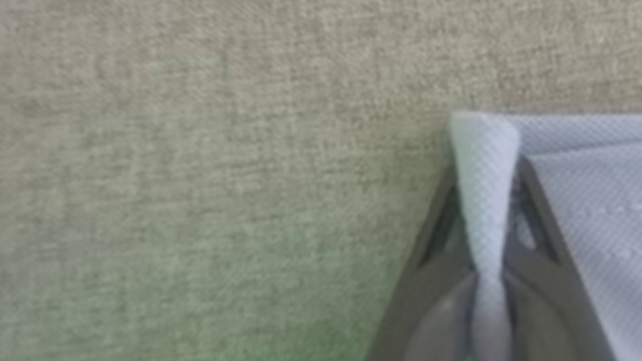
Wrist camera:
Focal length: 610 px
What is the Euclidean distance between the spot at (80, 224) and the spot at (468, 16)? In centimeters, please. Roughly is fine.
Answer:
It comes to 6 cm.
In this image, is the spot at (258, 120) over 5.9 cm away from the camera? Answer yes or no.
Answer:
Yes.
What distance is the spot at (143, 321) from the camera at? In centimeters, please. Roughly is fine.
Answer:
Its depth is about 9 cm.
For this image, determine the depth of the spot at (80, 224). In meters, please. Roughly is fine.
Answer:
I'd estimate 0.09 m.
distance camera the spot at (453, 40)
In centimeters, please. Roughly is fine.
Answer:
The camera is 8 cm from the spot at (453, 40).
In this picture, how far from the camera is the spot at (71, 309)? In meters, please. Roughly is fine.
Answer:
Somewhere near 0.09 m.
